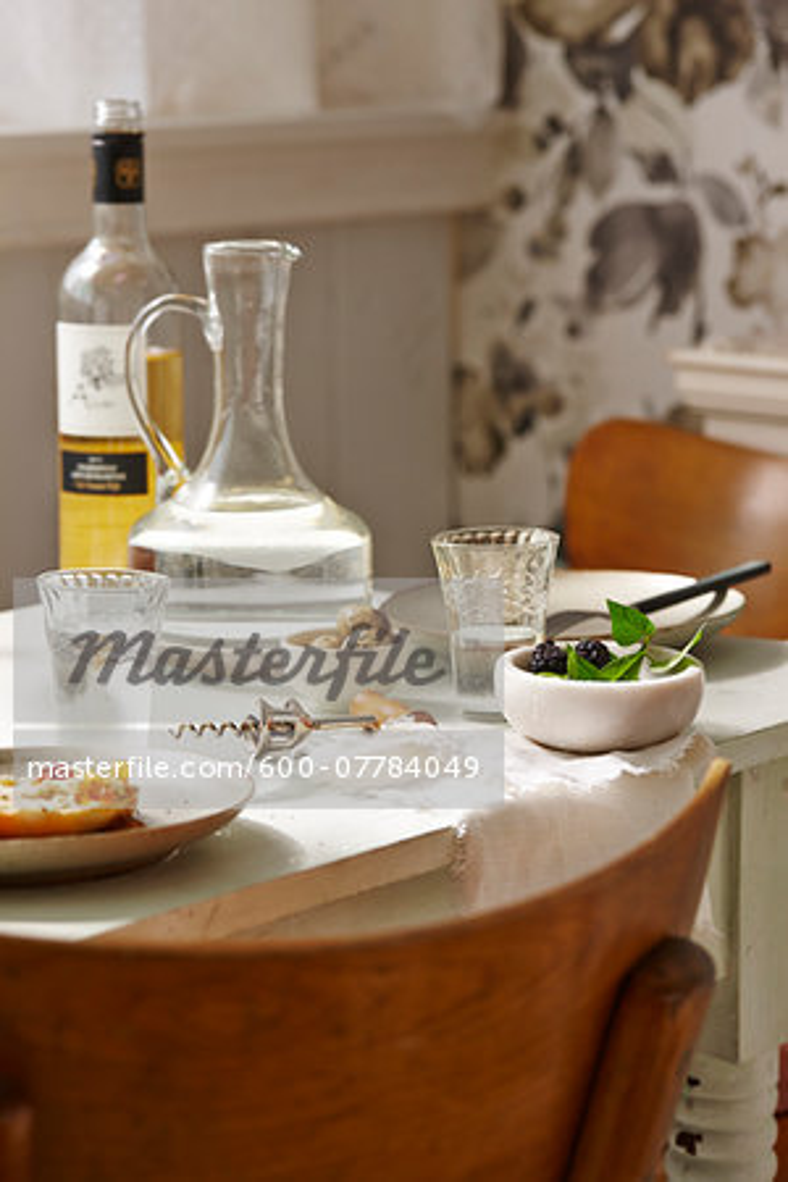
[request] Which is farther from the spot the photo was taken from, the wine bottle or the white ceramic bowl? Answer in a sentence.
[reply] Checking the wine bottle against the white ceramic bowl, the farther from the camera turns out to be the wine bottle.
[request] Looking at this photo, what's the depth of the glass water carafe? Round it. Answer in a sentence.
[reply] Looking through the camera, the glass water carafe is about 6 feet away.
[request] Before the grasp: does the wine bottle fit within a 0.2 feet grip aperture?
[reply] no
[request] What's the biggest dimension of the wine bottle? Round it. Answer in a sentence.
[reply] Judging from the image, the wine bottle is about 1 foot long.
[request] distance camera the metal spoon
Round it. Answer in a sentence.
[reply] In camera coordinates, the metal spoon has a depth of 6 feet.
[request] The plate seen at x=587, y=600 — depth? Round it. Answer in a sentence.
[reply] Looking through the camera, the plate seen at x=587, y=600 is about 7 feet away.
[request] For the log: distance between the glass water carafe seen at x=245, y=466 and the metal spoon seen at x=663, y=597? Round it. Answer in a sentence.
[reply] The Euclidean distance from the glass water carafe seen at x=245, y=466 to the metal spoon seen at x=663, y=597 measures 1 foot.
